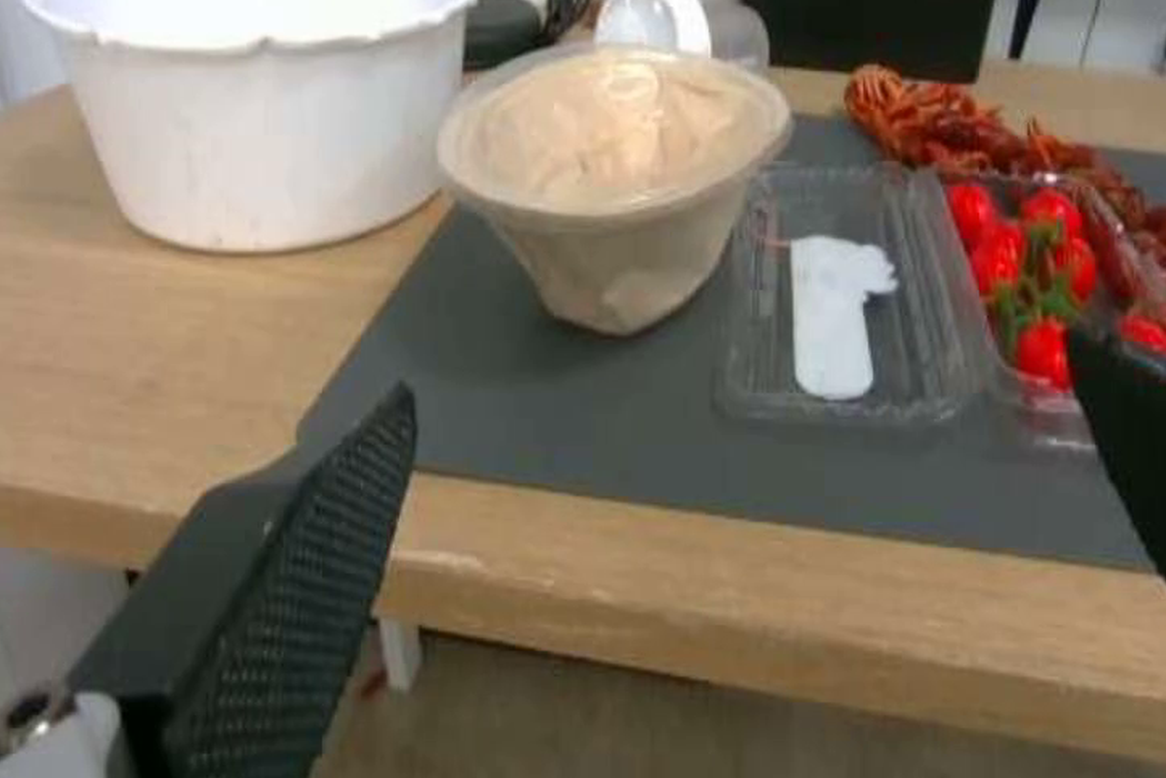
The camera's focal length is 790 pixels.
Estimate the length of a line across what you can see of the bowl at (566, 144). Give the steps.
Actual size: about 13.8 cm
Opposite edges: (467, 89), (728, 236)
Size in pixels = sqrt((728 - 467)^2 + (236 - 89)^2) = 300 px
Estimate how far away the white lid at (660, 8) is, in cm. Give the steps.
Actual size: about 7.0 cm
Opposite edges: (604, 1), (704, 14)
Size in pixels = sqrt((704 - 604)^2 + (14 - 1)^2) = 101 px
Depth = focal length * actual size / size in pixels = 790 * 7.0 / 101 = 54.8 cm
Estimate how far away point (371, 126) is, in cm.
40.6
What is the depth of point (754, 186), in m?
0.476
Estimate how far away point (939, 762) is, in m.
1.156
